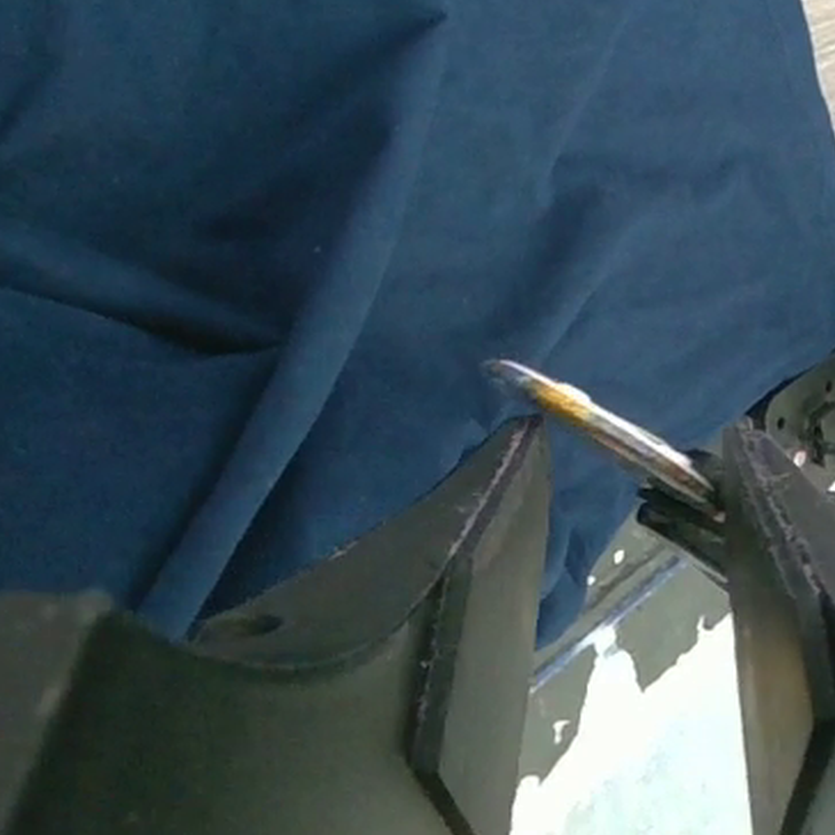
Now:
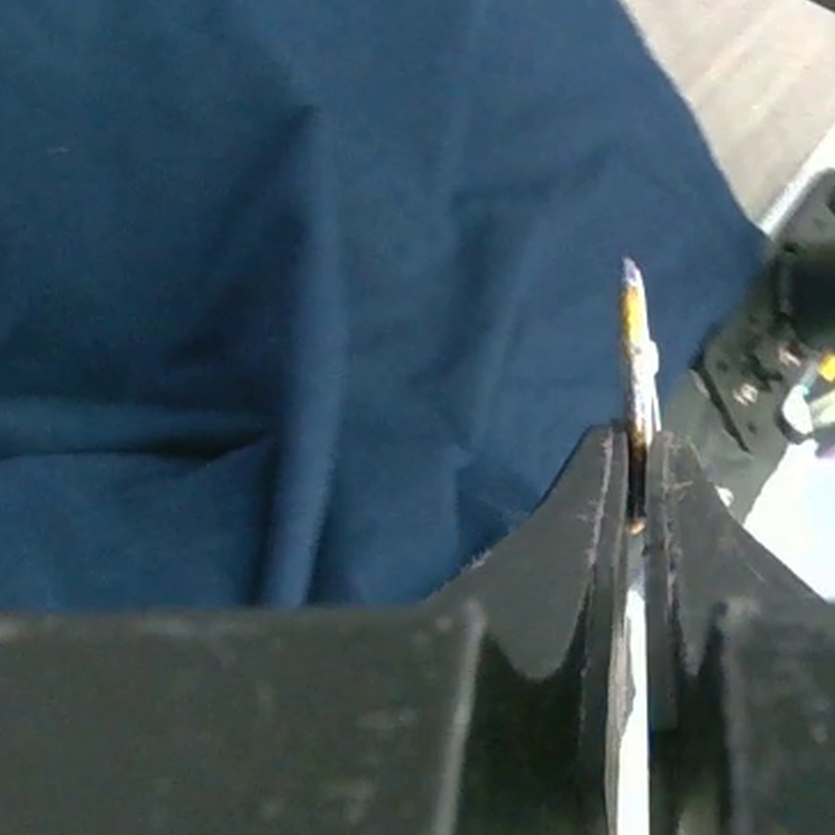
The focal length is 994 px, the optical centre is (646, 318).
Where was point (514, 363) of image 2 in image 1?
[567, 352]
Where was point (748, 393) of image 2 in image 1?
[798, 460]
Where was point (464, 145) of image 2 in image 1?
[591, 108]
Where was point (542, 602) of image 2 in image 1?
on the gripper
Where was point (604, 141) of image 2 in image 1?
[738, 151]
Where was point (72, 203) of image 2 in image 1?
[156, 33]
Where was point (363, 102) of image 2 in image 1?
[501, 28]
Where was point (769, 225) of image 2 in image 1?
out of view
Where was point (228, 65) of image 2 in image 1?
out of view
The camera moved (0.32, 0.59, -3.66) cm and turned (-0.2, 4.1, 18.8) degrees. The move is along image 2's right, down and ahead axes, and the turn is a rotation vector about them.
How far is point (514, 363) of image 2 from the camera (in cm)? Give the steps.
Match in image 1: (567, 352)
Lens distortion: small
With the camera's turn undone = (567, 352) rotated by (0.2, -4.1, -18.8) degrees = (511, 384)
Shift in y = 384 − 363 = 21 px
Pixels from centre = 384 − 318 = 66 px
Depth = (focal length × move down − pixels from centre × move ahead) / shift = (994 × 0.59 − 66 × (-3.66)) / 21 = (586.46 − (-241.56)) / 21 = 828.02 / 21 = 39.4 cm
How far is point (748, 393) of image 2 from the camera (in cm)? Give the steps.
Match in image 1: (798, 460)
Lens distortion: small
With the camera's turn undone = (798, 460) rotated by (0.2, -4.1, -18.8) degrees = (764, 411)
Shift in y = 411 − 393 = 18 px
Pixels from centre = 411 − 318 = 93 px
Depth = (focal length × move down − pixels from centre × move ahead) / shift = (994 × 0.59 − 93 × (-3.66)) / 18 = (586.46 − (-340.38)) / 18 = 926.84 / 18 = 51.5 cm
